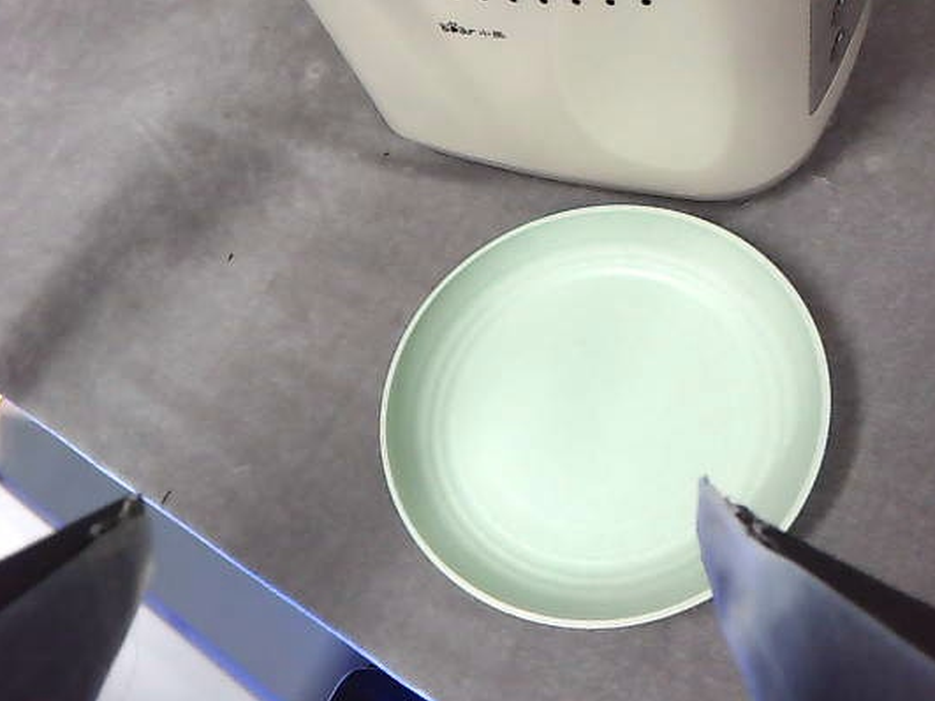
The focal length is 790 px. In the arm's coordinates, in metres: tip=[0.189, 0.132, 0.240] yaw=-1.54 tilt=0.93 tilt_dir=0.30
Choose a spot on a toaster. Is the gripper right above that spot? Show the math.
Toaster: at (682, 69)
Where the gripper would land: (622, 690)
Offset right in the image ≈ 0.062 m
Offset up in the image ≈ 0.206 m
Image right, in the arm's axes = (cos(yaw), sin(yaw)) = (cos(-1.54), sin(-1.54)) = (0.031, -1.000)
Image up, in the arm's axes = (-sin(yaw), cos(yaw)) = (1.000, 0.031)
Move = offset right × image right + offset up × image up = 0.062 × (0.031, -1.000) + 0.206 × (1.000, 0.031) = (0.208, -0.056) m
Goal = tip + move = (0.189, 0.132) + (0.208, -0.056) = (0.397, 0.076) m
Length of the move = √(0.208² + (-0.056)²) = 0.215 m
Lined up (within 0.02 m)? 0.215 ≥ 0.02, so no
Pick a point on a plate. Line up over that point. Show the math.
Plate: at (615, 354)
Where the gripper would land: (622, 690)
Offset right in the image ≈ 0.016 m
Offset up in the image ≈ 0.148 m
Image right, in the arm's axes = (cos(yaw), sin(yaw)) = (cos(-1.54), sin(-1.54)) = (0.031, -1.000)
Image up, in the arm's axes = (-sin(yaw), cos(yaw)) = (1.000, 0.031)
Move = offset right × image right + offset up × image up = 0.016 × (0.031, -1.000) + 0.148 × (1.000, 0.031) = (0.148, -0.011) m
Goal = tip + move = (0.189, 0.132) + (0.148, -0.011) = (0.337, 0.121) m
Length of the move = √(0.148² + (-0.011)²) = 0.148 m
Lined up before the move (within 0.02 m)? 0.148 ≥ 0.02, so no
